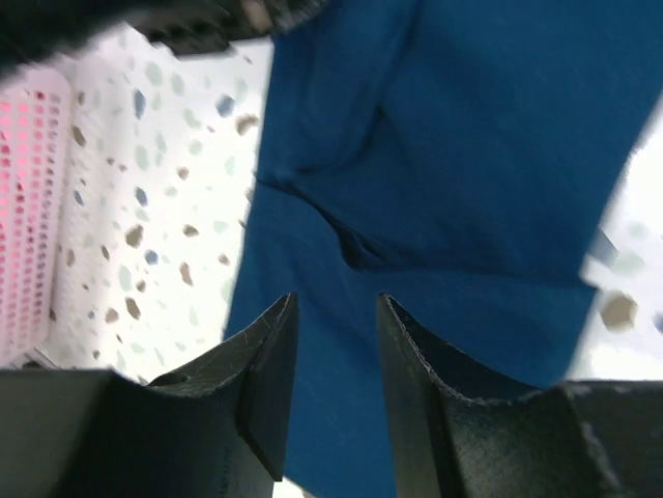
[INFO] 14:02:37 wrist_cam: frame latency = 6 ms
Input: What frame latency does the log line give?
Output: The log line gives a frame latency of 6 ms.
Input: Is the navy cloth at (466, 156) nearer to the point the photo was taken from than the spot at pixel (316, 414)?
Output: yes
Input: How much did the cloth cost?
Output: I can't tell what the cloth cost from a photo.
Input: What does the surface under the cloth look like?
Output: It is a white surface with a scattered pattern of small grey, tan and bluish spots.
Input: Could you estimate how far the spot at pixel (645, 250) is from the camera?
Output: 7.5 inches
Input: Along the viewing direction, how far away is the spot at pixel (557, 181)?
Output: 7.7 inches
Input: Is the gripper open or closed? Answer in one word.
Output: Open
Input: what is distance of the spot at pixel (274, 92) to the camera
Output: 10.2 inches
